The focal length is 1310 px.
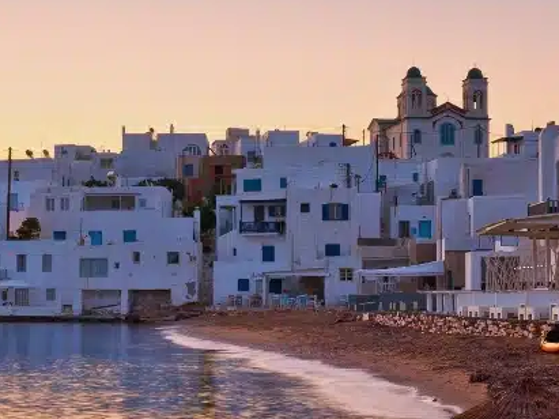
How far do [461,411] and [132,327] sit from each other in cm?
5503

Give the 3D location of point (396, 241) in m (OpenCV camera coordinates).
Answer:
(6.89, 1.91, 79.11)

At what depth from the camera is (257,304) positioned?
79338 mm

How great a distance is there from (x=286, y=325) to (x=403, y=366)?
84.9 ft

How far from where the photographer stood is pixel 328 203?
80556 millimetres

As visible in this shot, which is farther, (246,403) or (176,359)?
(176,359)

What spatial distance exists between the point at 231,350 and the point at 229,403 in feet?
75.7

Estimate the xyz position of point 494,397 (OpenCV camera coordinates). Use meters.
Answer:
(3.79, 3.35, 23.78)

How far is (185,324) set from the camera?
7701 cm

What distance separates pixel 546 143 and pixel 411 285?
878 inches

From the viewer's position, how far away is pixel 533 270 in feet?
152

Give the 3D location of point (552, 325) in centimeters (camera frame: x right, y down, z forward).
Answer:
(616, 265, 3054)

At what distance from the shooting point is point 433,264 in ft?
205

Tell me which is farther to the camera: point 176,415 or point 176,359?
point 176,359

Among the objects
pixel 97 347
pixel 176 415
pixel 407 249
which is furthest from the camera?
pixel 407 249

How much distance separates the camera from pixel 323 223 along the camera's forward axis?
80357mm

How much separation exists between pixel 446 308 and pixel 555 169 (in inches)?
256

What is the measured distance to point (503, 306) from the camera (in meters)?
42.1

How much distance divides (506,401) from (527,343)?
11.0m

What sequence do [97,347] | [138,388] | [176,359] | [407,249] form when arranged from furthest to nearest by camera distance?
[407,249]
[97,347]
[176,359]
[138,388]

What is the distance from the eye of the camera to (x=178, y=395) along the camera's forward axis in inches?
1251

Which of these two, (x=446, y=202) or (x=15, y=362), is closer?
(x=15, y=362)

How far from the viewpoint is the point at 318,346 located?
50.5 meters
